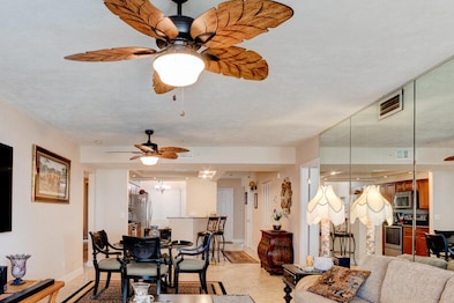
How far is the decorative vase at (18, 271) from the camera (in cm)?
341.6
